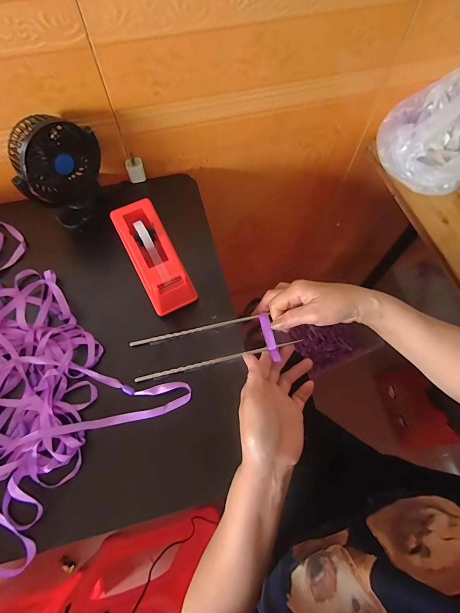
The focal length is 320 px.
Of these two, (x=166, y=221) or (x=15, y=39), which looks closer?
(x=15, y=39)

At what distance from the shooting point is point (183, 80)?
1.484 feet

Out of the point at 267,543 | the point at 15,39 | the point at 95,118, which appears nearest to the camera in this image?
the point at 267,543

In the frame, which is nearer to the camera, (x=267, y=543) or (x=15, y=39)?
(x=267, y=543)

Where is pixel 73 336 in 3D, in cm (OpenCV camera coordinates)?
(-20.8, 4.0, 42.2)

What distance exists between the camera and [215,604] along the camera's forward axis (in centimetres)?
31.9

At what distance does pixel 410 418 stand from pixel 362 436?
0.166 meters

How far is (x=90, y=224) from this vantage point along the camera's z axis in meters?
0.497

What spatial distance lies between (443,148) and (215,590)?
0.739 m

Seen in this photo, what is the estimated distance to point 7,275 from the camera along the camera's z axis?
471mm

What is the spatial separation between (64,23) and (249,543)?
603 mm

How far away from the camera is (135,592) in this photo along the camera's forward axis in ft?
1.838

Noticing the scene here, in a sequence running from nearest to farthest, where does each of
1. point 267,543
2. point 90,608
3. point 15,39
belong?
point 267,543 → point 15,39 → point 90,608

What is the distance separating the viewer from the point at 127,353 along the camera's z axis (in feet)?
1.386

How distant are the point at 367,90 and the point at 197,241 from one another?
0.405m

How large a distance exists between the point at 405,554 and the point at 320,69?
2.039ft

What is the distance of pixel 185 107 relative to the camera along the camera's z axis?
0.493m

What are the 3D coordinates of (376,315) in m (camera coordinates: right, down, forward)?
(0.177, 0.011, 0.383)

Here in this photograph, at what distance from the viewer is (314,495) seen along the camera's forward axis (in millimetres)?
482

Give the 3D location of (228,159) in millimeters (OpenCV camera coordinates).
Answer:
(-3, -276, 595)

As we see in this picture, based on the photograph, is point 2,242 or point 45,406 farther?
point 2,242

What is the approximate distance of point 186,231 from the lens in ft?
1.691

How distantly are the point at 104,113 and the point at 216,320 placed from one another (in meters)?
0.344
